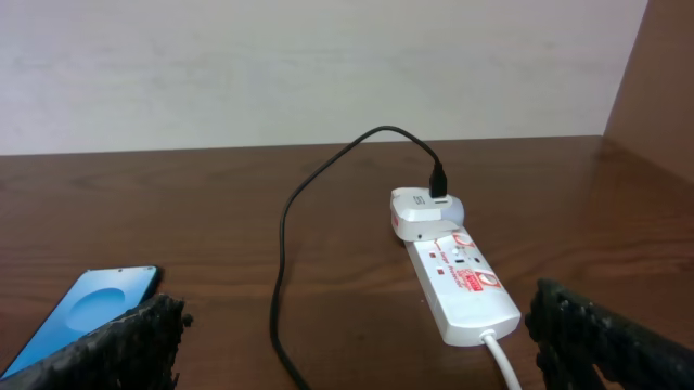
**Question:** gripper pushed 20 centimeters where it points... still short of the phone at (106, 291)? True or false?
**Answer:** false

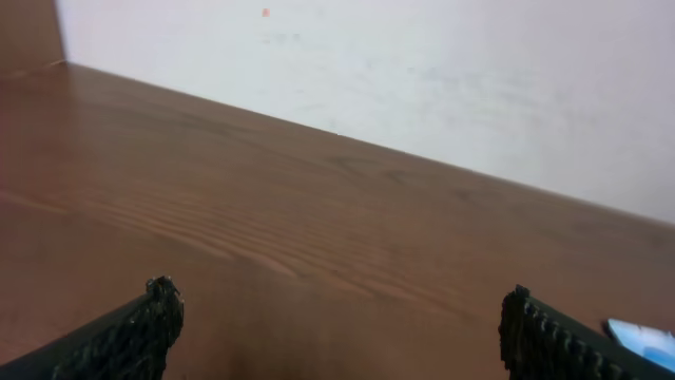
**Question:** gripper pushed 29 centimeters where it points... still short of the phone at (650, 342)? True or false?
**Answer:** false

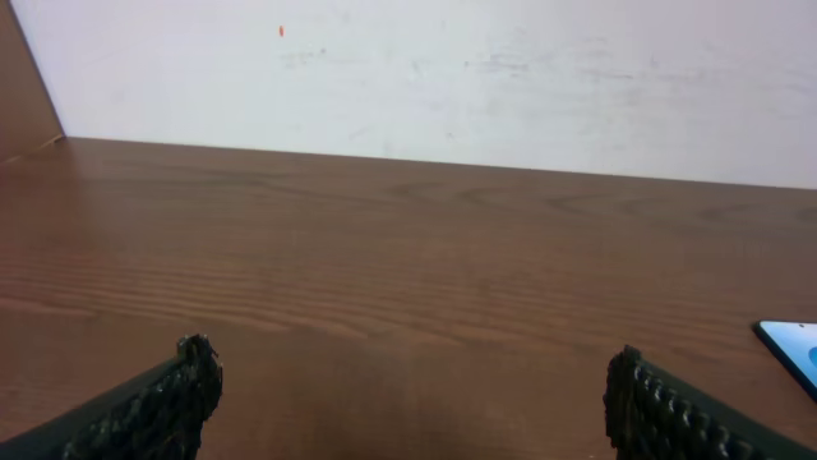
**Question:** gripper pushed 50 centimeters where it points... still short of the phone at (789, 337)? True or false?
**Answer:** false

